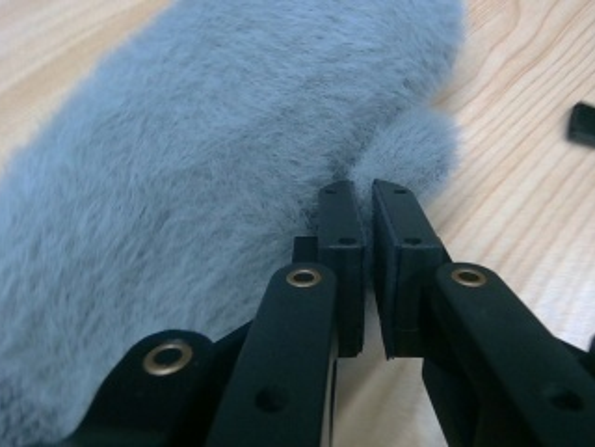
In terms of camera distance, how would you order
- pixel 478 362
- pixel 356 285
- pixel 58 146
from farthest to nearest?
pixel 58 146
pixel 356 285
pixel 478 362

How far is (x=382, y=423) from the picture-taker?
4.14 inches

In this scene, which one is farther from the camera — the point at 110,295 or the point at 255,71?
the point at 255,71

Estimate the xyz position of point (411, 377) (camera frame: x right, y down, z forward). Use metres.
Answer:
(0.031, 0.042, 0.108)

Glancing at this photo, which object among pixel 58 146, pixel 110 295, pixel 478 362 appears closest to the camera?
pixel 478 362

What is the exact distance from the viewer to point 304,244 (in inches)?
3.76

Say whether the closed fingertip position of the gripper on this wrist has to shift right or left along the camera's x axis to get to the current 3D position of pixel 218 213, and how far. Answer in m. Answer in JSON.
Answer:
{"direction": "left", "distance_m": 0.042}

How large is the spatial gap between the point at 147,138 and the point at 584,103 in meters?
0.141

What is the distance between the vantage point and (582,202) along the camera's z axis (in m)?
0.120

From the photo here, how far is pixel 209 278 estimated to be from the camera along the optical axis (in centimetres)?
10.8

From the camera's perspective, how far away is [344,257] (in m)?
0.081

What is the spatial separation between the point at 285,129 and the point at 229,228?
35 mm

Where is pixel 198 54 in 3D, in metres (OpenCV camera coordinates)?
(-0.033, -0.057, 0.139)

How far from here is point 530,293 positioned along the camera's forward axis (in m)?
0.112

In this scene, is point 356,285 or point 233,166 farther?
point 233,166

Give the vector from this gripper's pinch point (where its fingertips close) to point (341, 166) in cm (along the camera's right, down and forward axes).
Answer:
(-0.7, -1.9, 0.9)

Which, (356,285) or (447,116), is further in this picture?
(447,116)

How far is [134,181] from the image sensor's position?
0.389ft

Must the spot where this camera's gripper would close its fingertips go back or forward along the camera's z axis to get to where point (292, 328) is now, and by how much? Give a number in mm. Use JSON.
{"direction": "back", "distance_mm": 47}

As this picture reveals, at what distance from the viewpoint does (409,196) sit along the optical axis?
0.323 feet

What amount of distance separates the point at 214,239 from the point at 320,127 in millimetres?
46

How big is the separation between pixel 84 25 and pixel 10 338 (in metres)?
0.125

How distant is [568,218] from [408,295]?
0.246 ft

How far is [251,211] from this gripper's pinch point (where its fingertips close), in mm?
33

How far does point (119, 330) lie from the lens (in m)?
0.105

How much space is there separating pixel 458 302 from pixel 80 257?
95 mm

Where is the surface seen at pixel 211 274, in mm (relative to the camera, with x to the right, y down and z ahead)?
(-22, 13, 108)
